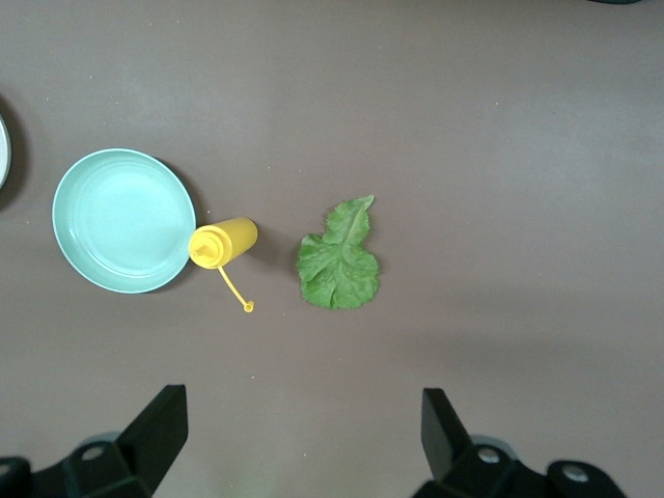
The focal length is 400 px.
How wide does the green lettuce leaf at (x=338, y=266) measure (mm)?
97 millimeters
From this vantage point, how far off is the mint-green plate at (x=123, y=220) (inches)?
22.2 inches
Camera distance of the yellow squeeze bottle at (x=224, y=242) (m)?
0.424 meters
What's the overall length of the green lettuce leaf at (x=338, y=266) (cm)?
14.5 centimeters
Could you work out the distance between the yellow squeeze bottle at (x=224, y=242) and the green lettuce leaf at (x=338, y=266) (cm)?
18.8 centimeters
